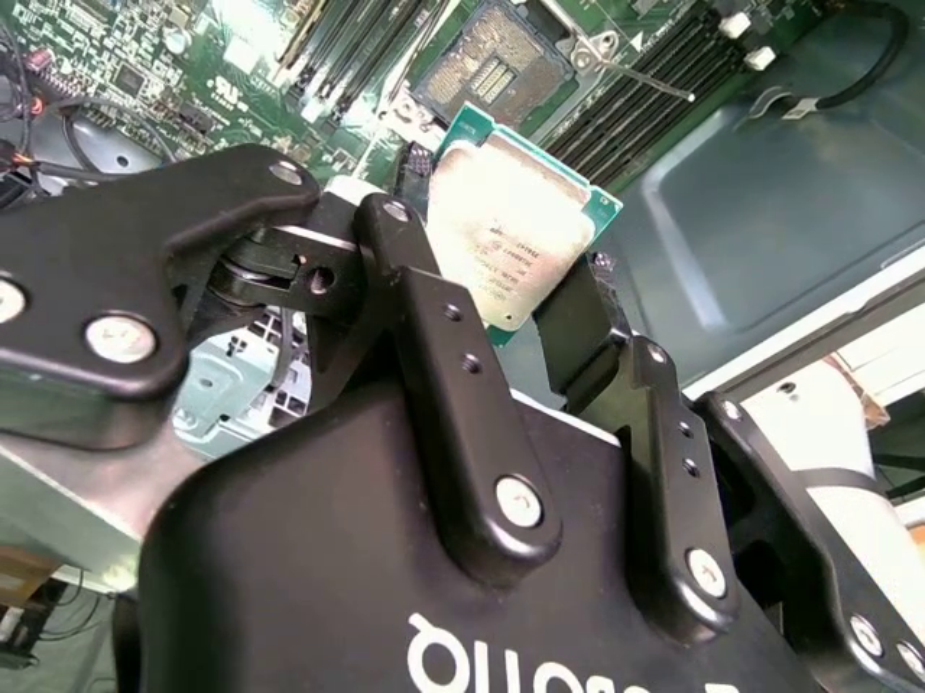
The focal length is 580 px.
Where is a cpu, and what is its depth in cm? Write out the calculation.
Location: (513, 238)
Endpoints: (433, 168), (563, 277)
Size in pixels = √((563 - 433)² + (277 - 168)²) = 170 px
Physical size ≈ 4.5 cm
Distance = focal length × physical size / size in pixels = 580 × 4.5 / 170 = 15.4 cm
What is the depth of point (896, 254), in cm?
17.4
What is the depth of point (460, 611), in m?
0.061
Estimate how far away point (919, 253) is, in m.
0.159
